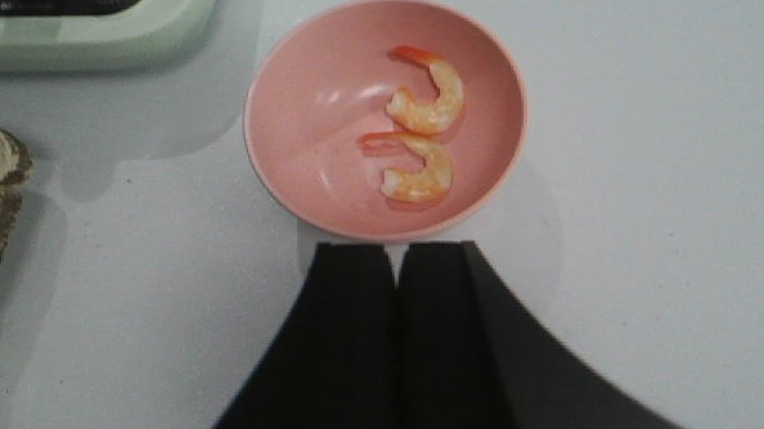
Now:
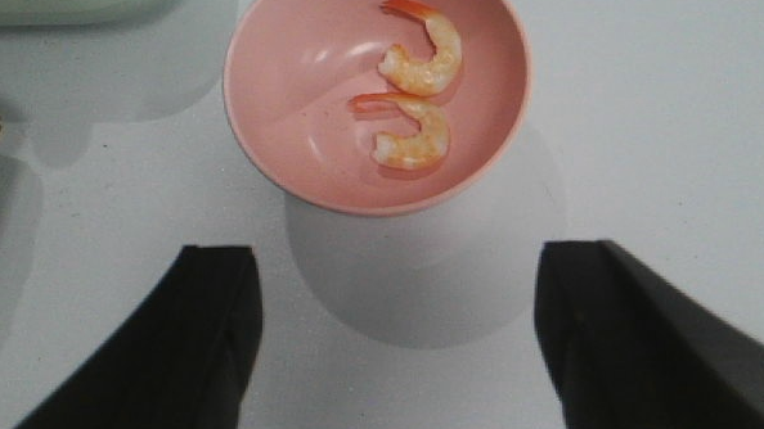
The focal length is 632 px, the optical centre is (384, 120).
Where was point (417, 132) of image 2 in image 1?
[422, 168]
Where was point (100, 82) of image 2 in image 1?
[126, 123]
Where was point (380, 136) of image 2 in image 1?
[387, 171]
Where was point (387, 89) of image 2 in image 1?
[394, 128]
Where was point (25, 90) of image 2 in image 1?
[55, 130]
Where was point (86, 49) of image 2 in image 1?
[114, 93]
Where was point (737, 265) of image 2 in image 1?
[725, 294]
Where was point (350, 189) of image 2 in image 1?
[359, 221]
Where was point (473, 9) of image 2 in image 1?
[473, 55]
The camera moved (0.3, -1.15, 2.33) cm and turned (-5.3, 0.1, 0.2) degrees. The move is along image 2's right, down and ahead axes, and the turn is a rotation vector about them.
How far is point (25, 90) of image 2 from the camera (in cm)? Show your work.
Match in image 1: (55, 130)
Lens distortion: small
With the camera's turn undone = (55, 130) rotated by (5.3, -0.1, -0.2) degrees = (53, 73)
Parallax in x = 53 - 25 = 28 px
Pixels from centre = 53 - 384 = -331 px
Depth = (focal length * move right - pixels from centre * move ahead) / parallax = (632 * 0.3 - (-331) * 2.33) / 28 = (189.6 - (-771.23)) / 28 = 960.83 / 28 = 34.3 cm
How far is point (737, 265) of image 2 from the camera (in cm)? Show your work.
Match in image 1: (725, 294)
Lens distortion: small
With the camera's turn undone = (725, 294) rotated by (5.3, -0.1, -0.2) degrees = (717, 231)
Parallax in y = 231 - 265 = -34 px
Pixels from centre = 231 - 120 = 111 px
Depth = (focal length * move down - pixels from centre * move ahead) / parallax = (632 * (-1.15) - 111 * 2.33) / (-34) = (-726.8 - 258.63) / (-34) = -985.43 / (-34) = 29.0 cm
